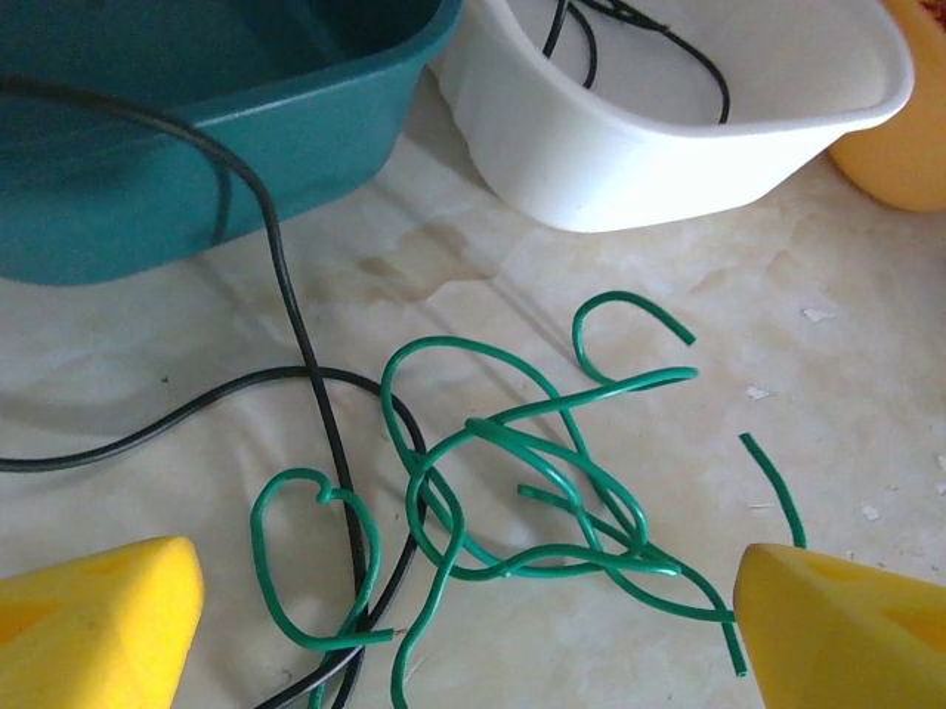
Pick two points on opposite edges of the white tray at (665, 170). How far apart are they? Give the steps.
Physical span ≈ 14.6 cm
Edges: (453, 116), (893, 116)
Span in the image = 893 - 453 = 440 px
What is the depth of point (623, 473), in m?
0.183
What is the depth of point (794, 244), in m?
0.247
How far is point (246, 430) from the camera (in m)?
0.160
